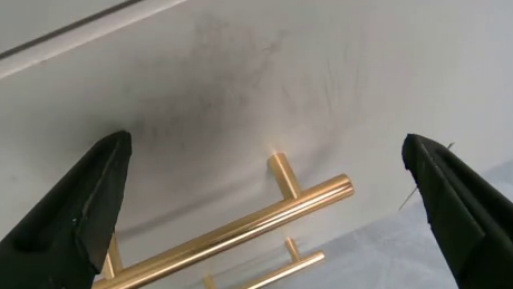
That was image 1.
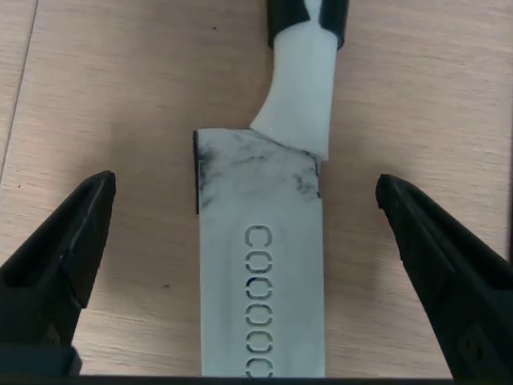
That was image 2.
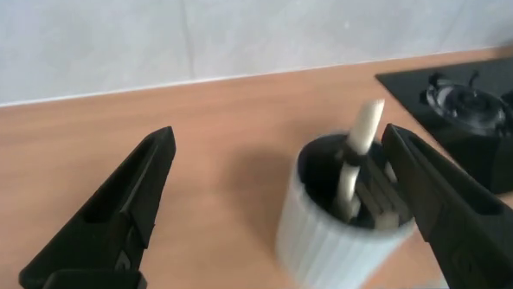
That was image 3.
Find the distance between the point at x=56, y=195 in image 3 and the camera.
487 millimetres
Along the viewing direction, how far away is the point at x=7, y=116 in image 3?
605 millimetres
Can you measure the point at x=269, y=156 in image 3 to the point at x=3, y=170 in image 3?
508 millimetres
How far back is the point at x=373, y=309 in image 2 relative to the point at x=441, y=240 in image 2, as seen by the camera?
39 millimetres
